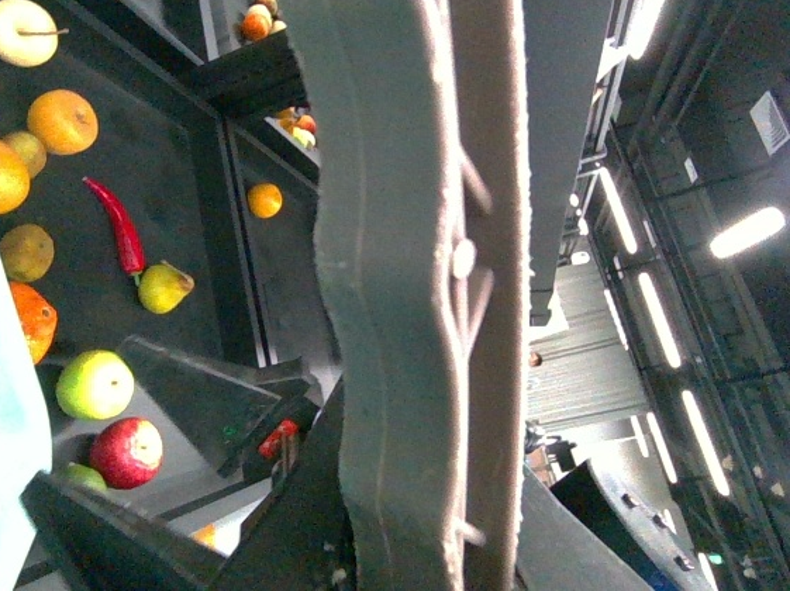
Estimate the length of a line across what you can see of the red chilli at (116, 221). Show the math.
True size ≈ 12.6 cm
Edge pixels: (99, 183), (139, 273)
Size in the image = sqrt((139 - 99)^2 + (273 - 183)^2) = 98 px
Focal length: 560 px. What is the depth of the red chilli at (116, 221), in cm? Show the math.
Distance from the camera = focal length * true size / size in the image = 560 * 12.6 / 98 = 72.0 cm
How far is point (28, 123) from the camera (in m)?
0.640
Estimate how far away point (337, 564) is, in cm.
6.4
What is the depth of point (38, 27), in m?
0.678
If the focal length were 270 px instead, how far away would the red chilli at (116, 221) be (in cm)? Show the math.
Distance from the camera = focal length * true size / size in the image = 270 * 12.6 / 98 = 34.7 cm
